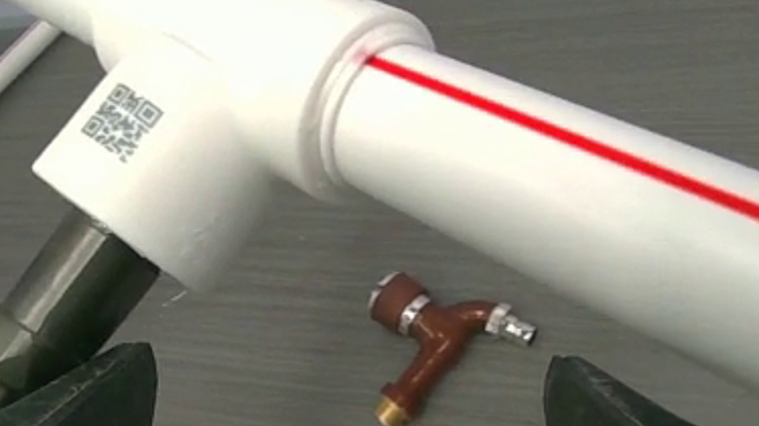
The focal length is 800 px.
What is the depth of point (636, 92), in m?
0.59
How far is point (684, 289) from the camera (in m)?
0.18
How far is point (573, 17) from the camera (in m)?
0.64
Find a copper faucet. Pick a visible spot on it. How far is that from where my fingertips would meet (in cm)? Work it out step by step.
Where the fingertips would meet: pixel (345, 369), depth ≈ 14.9 cm
Copper faucet: pixel (441, 329), depth ≈ 51.2 cm
Forward = object depth − fingertip depth = 51.2 − 14.9 = 36.3 cm
Right of the fingertips ≈ 5.5 cm
Down from the fingertips ≈ 1.8 cm
Total distance = √(forward² + right² + down²) = √(36.3² + 5.5² + 1.8²) = 36.8 cm
